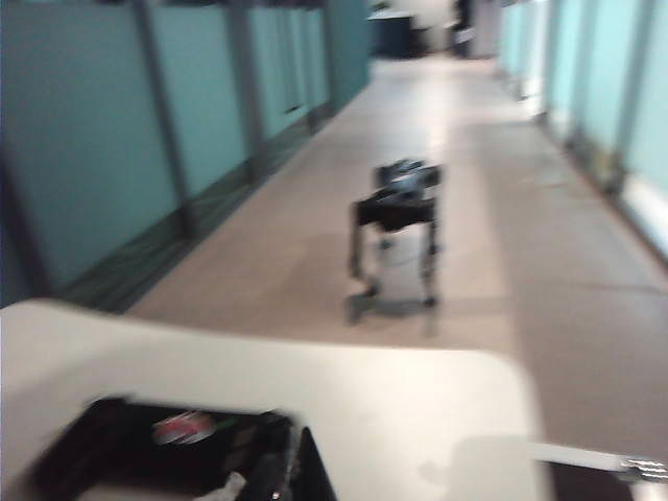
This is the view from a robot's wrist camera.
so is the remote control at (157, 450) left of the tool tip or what Yes.
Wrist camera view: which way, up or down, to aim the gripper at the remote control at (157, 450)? Down.
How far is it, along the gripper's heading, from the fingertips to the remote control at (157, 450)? About 0.202 m.
